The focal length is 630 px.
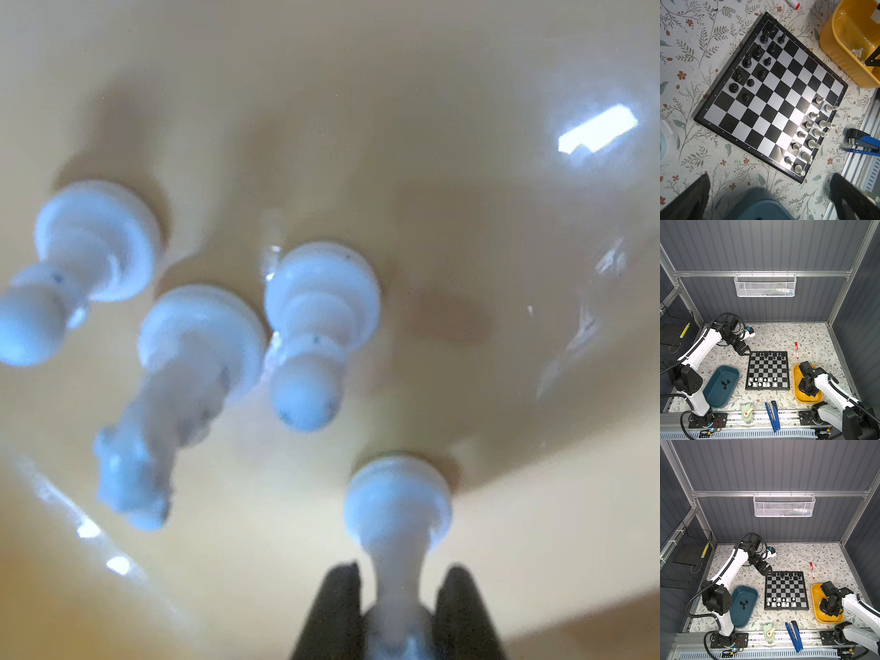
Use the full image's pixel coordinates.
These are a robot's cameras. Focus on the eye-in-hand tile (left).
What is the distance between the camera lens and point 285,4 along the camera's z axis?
0.07 metres

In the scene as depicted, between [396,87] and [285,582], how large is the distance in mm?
91

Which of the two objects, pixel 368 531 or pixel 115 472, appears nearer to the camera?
pixel 115 472

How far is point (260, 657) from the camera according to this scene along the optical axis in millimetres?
143

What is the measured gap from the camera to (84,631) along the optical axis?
0.13 meters

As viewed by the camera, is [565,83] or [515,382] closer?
[565,83]

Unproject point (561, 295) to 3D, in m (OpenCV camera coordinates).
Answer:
(0.033, -0.005, 0.087)

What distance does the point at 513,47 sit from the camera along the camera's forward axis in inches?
2.73

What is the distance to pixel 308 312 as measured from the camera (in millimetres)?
82

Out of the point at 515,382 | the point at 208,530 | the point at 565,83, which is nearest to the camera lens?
the point at 565,83

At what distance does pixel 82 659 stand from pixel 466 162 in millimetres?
107

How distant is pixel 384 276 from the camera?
0.09 m

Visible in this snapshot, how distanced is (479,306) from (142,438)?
0.154 ft

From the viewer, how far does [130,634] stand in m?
0.13

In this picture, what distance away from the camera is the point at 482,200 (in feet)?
0.26

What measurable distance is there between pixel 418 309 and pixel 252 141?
0.03 metres

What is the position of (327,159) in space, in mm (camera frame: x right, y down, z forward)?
(0, -21, 80)
